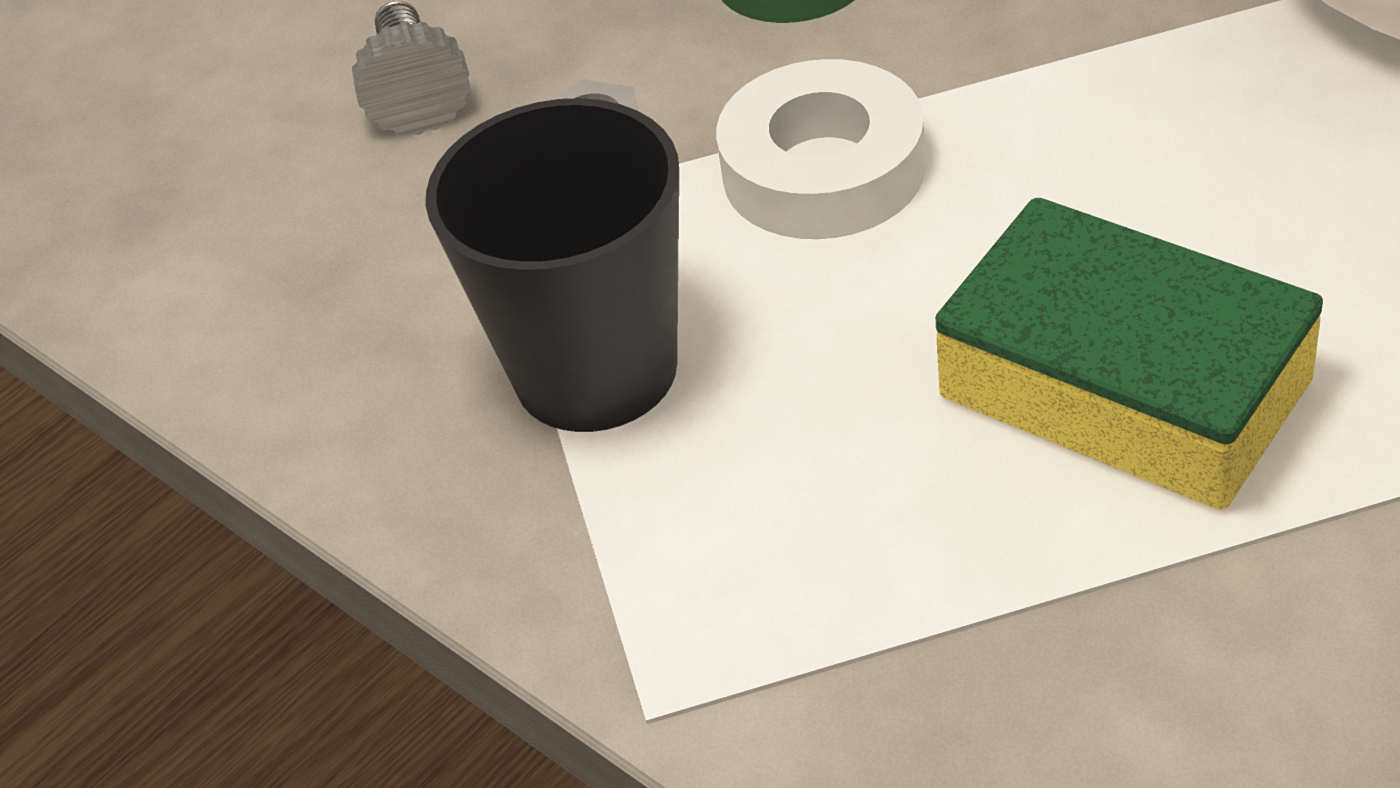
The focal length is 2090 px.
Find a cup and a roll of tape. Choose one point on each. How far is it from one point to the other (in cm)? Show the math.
Cup: pixel (561, 204), depth ≈ 61.0 cm
Roll of tape: pixel (827, 182), depth ≈ 63.8 cm
Gap across the image ≈ 8.0 cm
Depth gap = 63.8 - 61.0 = 2.8 cm
Distance = √(gap across the image² + depth gap²) = √(8.0² + 2.8²) = 8.5 cm
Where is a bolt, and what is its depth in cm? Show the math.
Location: (409, 73)
Edges: (374, 120), (442, 29)
Size in the image = √((442 - 374)² + (120 - 29)²) = 114 px
Physical size ≈ 3.9 cm
Distance = focal length · physical size / size in the image = 2090 · 3.9 / 114 = 71.5 cm
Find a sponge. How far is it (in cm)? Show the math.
Location: (1129, 349)
Edges: (966, 279), (1290, 410)
Size in the image = √((1290 - 966)² + (410 - 279)²) = 349 px
Physical size ≈ 9.4 cm
Distance = focal length · physical size / size in the image = 2090 · 9.4 / 349 = 56.3 cm
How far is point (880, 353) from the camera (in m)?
0.613
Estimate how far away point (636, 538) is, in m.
0.576
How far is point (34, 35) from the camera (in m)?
0.781
